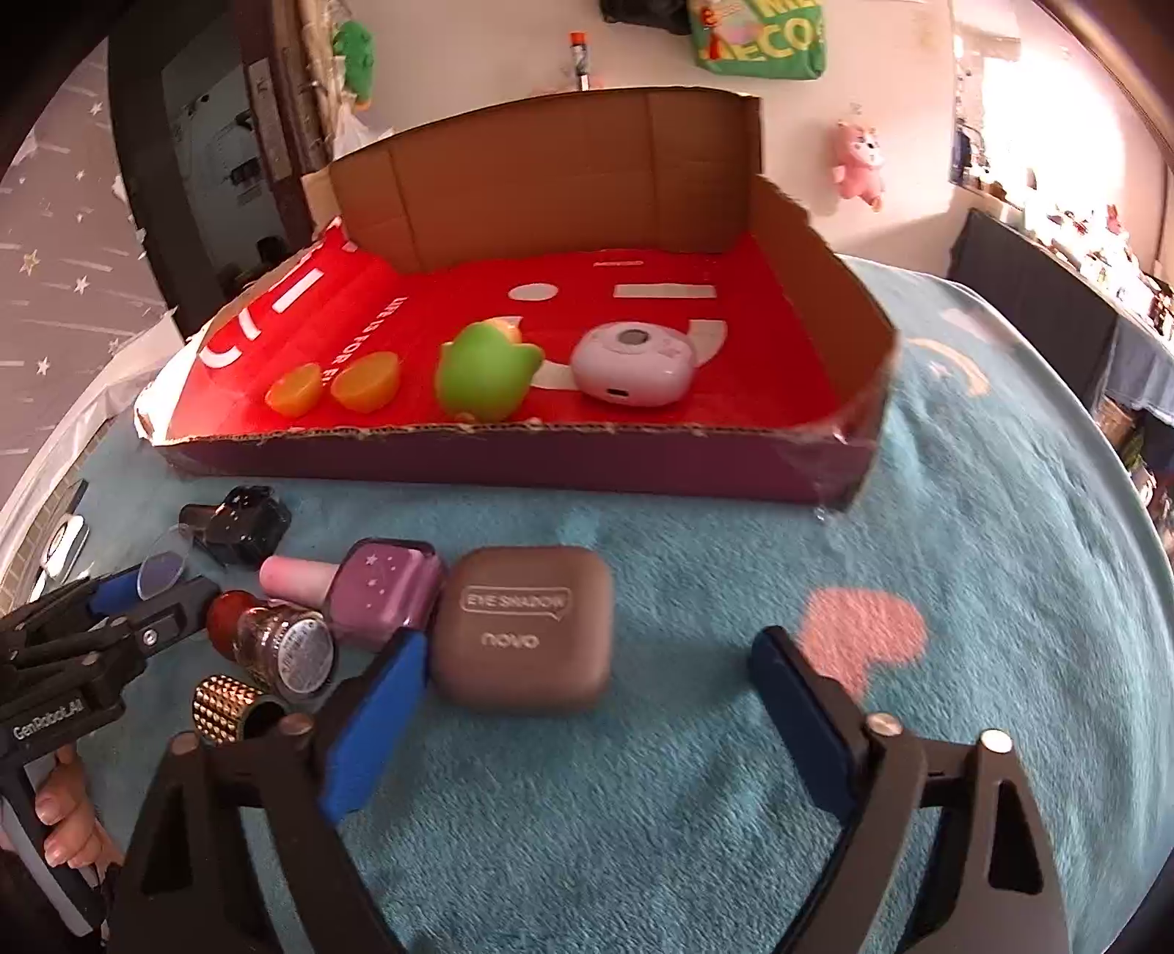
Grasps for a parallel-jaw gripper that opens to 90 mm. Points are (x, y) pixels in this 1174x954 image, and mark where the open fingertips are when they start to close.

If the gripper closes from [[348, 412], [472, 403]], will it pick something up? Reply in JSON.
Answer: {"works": false, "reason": "finger_hits_object"}

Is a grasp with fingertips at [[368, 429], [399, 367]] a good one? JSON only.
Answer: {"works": true}

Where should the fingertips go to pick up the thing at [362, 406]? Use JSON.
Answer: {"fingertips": [[324, 424], [425, 371]]}

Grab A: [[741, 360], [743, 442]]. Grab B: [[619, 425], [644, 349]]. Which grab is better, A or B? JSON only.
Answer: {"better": "B", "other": "misses"}

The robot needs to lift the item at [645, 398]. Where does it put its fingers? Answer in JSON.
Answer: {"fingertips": [[543, 379], [726, 389]]}

